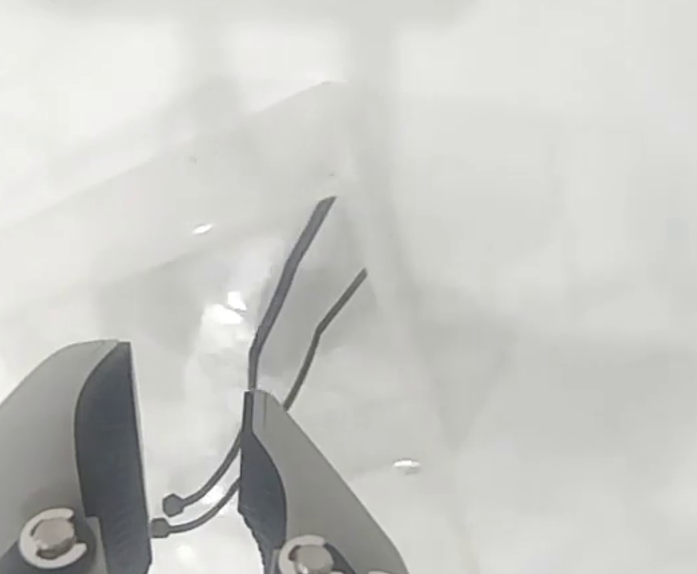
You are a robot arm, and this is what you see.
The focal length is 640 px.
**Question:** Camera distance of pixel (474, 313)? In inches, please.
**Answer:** 5.4 in

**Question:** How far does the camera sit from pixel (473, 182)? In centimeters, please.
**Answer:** 12.4 cm

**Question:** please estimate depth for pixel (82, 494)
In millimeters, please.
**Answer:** 85 mm

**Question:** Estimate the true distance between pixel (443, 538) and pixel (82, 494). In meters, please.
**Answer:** 0.113 m

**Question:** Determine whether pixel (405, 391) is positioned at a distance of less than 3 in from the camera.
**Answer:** no

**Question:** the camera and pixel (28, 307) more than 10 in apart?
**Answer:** no

